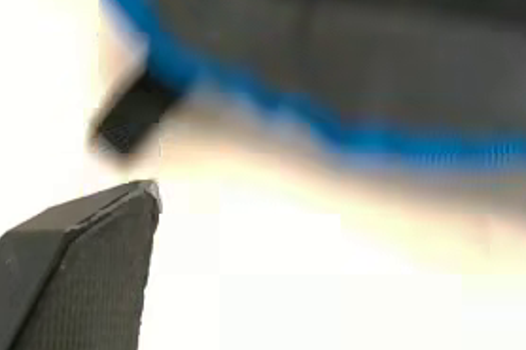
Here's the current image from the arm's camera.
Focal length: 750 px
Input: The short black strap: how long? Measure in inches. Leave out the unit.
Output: 0.9
